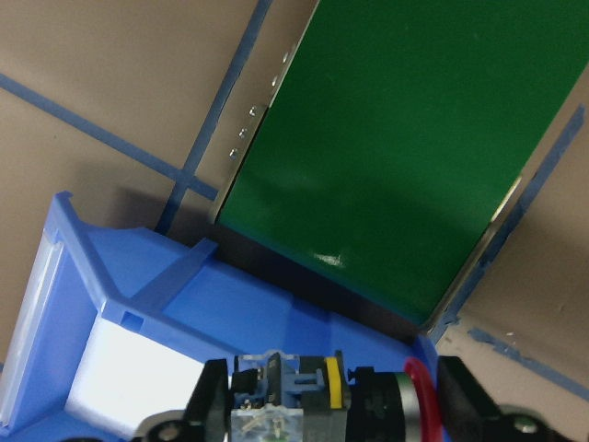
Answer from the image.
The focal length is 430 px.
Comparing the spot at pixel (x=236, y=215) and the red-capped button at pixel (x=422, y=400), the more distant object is the spot at pixel (x=236, y=215).
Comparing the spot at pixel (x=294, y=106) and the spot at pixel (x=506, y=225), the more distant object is the spot at pixel (x=506, y=225).
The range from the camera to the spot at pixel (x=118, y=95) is 13.0 inches.
